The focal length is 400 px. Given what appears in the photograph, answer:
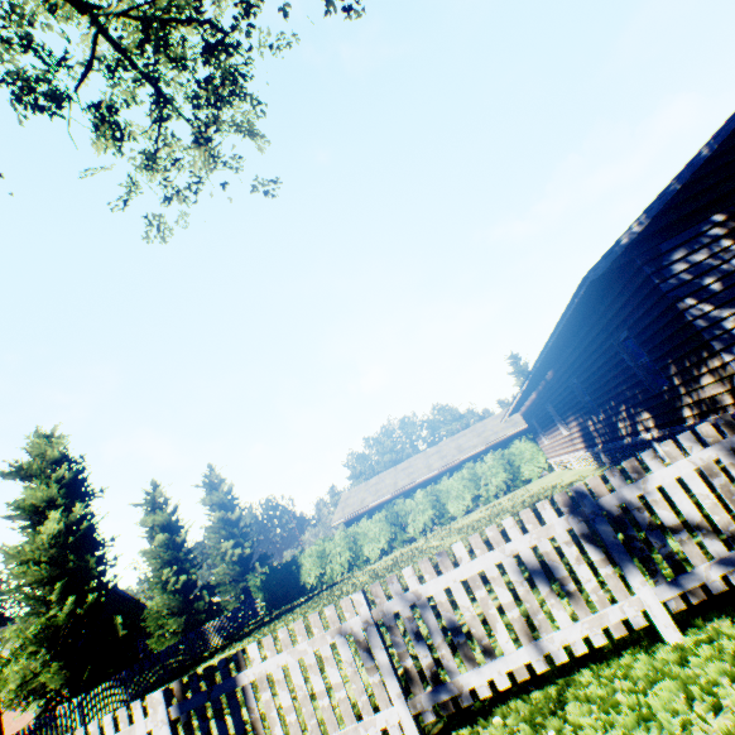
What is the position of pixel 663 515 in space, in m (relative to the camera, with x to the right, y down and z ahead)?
(2.76, 1.38, 3.87)

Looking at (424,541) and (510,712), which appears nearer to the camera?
(510,712)

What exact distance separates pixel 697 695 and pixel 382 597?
8.26 ft

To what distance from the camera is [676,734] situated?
2.68 metres

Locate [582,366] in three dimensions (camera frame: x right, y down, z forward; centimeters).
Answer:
(717, -4, 1358)

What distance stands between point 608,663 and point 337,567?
91.1 ft

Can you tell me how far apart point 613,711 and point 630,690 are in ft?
1.11

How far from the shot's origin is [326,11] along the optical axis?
396 inches

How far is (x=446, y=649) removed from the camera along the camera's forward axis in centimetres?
400

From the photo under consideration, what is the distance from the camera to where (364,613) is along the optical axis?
13.7ft

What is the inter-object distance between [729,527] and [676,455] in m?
0.69

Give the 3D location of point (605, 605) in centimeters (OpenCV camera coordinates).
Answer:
(217, 217, 380)

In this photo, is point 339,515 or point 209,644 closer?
point 209,644

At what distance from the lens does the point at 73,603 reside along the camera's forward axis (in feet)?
59.6

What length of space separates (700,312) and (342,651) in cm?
849

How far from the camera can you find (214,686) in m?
4.38

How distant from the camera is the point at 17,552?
726 inches

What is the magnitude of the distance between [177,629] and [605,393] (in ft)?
83.1

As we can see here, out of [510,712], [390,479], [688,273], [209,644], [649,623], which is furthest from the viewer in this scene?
[390,479]

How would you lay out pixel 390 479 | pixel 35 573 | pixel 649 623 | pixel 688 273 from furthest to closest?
pixel 390 479 > pixel 35 573 > pixel 688 273 > pixel 649 623

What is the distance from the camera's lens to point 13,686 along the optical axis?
52.4 feet

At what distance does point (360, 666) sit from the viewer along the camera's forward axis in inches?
298

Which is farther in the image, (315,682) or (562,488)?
(562,488)
